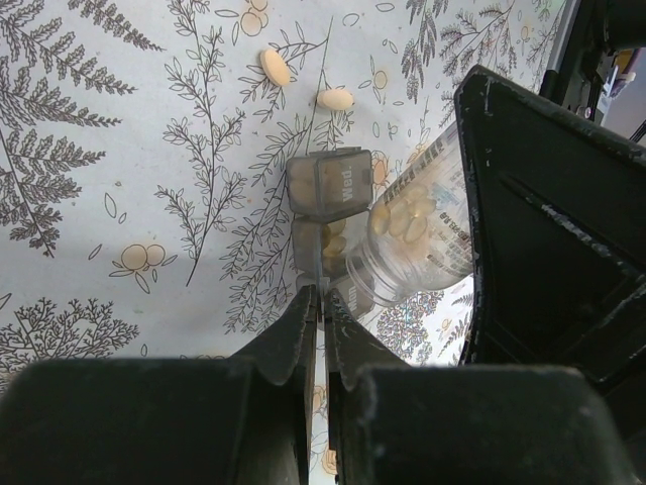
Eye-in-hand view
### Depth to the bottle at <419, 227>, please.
5.9 inches.

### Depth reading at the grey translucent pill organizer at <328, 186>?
6.7 inches.

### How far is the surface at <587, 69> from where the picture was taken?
13.1 inches.

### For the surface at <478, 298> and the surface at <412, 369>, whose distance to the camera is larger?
The surface at <478, 298>.

